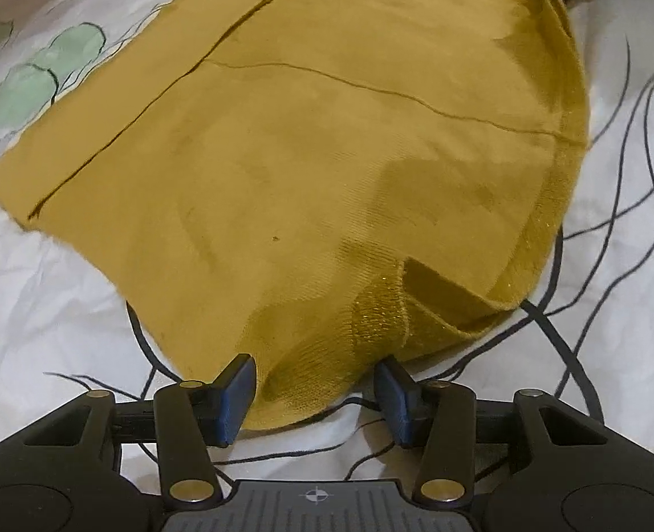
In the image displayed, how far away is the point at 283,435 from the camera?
0.490ft

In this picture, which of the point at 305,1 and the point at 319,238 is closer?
the point at 319,238

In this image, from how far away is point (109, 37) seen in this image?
0.445 metres

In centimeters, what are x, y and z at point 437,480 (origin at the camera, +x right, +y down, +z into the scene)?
(1.9, 3.6, 6.4)

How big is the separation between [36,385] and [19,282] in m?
0.094

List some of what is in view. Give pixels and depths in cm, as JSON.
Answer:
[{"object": "bed sheet", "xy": [7, 298], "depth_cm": 23.5}, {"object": "mustard-yellow shorts", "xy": [308, 160], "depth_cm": 23.3}]

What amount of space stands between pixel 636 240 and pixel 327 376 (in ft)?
0.497

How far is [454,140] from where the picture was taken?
0.725 ft

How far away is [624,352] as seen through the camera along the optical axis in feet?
0.409

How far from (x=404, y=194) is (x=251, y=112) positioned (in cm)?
13.0

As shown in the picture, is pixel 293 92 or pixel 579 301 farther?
pixel 293 92

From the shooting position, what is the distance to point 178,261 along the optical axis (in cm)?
21.0

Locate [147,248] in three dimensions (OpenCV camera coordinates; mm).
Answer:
(-100, -10, 222)

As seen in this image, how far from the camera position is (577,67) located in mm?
224

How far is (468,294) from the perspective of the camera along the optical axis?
13.8cm

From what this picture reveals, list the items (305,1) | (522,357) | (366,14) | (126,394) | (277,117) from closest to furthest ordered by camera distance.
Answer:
(522,357) → (126,394) → (277,117) → (366,14) → (305,1)

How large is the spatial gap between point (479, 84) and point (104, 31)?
0.509m

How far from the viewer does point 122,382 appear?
0.179 m
